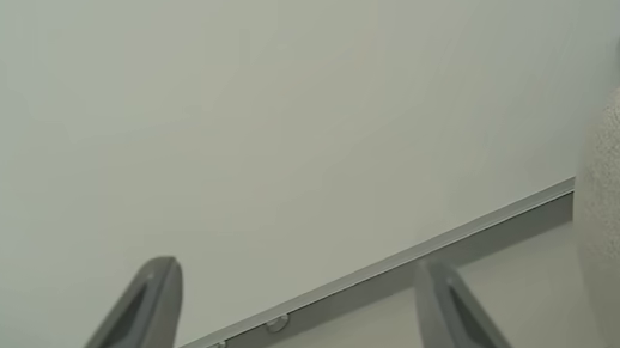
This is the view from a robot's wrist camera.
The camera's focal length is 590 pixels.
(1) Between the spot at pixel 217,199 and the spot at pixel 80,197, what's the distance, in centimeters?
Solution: 16.6 centimeters
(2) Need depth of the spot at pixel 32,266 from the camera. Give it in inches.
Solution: 29.0 inches
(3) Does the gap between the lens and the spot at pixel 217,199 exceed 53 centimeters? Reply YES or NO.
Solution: YES
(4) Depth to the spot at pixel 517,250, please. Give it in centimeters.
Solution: 78.1 centimeters
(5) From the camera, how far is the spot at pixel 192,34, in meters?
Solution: 0.616 meters
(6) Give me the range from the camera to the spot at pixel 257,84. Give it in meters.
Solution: 0.646 meters
